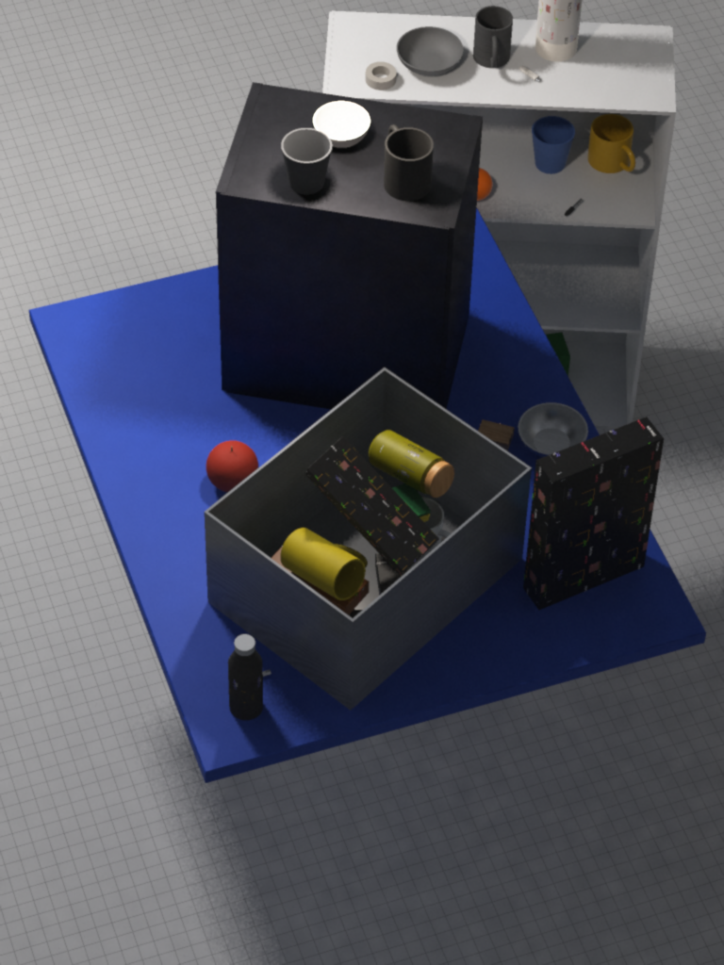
Please work out how wide the bowl at (342, 122) is.
=> My estimate is 0.2 feet.
how far is the bowl at (342, 122) from the mug at (324, 564) in real life
=> Estimated: 2.4 feet.
Any idea how wide the mug at (324, 564) is?
=> Looks like 0.2 feet.
Is the bottle at (245, 679)'s width under 0.07 feet? Yes or no?
=> no
Please estimate the real-world length of the mug at (324, 564), taking its longest visible dimension.
=> Roughly 0.4 feet.
